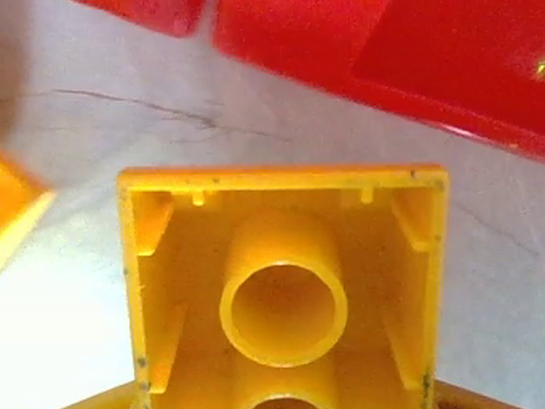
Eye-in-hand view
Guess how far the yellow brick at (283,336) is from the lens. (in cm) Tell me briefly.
The camera sees the yellow brick at (283,336) at a depth of 7.1 centimetres.
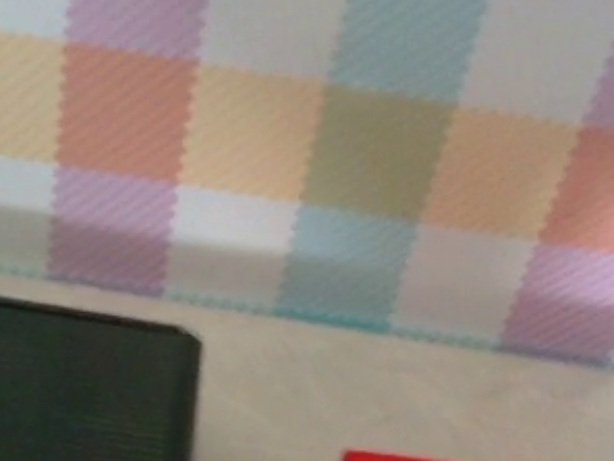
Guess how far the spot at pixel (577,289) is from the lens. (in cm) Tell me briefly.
The camera sees the spot at pixel (577,289) at a depth of 63.8 centimetres.
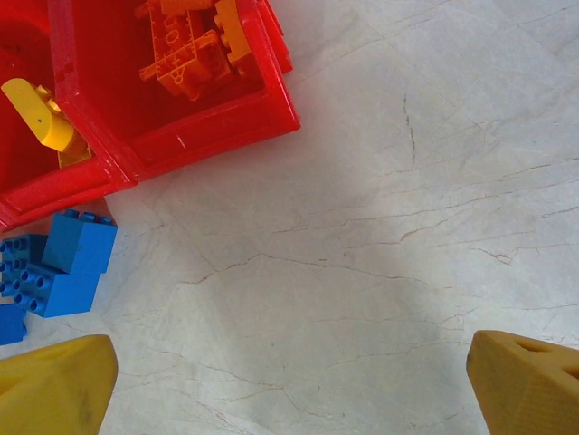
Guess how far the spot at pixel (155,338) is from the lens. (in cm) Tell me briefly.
The camera sees the spot at pixel (155,338) at a depth of 25.9 centimetres.
